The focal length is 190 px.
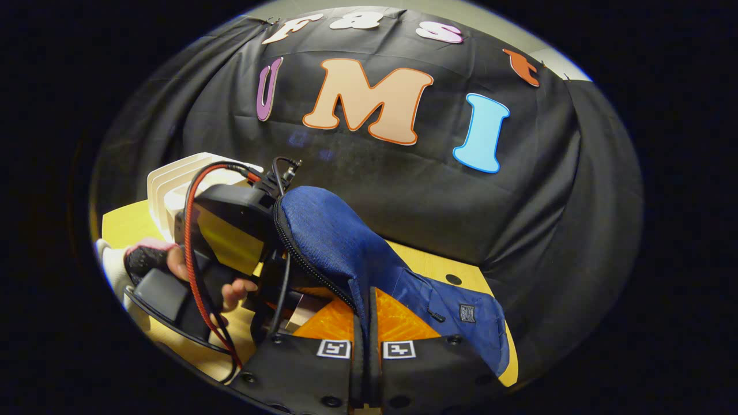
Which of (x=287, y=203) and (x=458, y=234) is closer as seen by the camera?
(x=287, y=203)

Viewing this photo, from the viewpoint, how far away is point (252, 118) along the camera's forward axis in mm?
539

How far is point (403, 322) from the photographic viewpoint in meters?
0.088

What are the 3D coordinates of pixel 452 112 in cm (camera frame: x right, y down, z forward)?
(26.3, -36.1, 46.1)

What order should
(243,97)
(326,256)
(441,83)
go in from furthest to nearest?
(243,97) → (441,83) → (326,256)

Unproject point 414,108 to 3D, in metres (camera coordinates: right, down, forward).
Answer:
(0.138, -0.365, 0.473)

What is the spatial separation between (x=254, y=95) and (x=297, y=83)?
8.82 inches

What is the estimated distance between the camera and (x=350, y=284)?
0.345 ft

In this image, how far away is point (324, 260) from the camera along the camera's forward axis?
0.106m

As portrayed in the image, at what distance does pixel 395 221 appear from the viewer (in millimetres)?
615

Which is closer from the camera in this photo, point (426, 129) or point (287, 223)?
point (287, 223)

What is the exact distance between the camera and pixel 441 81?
1.357ft

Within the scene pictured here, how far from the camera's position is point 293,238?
108 mm

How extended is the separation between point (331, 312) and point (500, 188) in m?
0.642

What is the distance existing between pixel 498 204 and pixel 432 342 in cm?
62.9

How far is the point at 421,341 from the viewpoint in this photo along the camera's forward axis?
0.062 meters
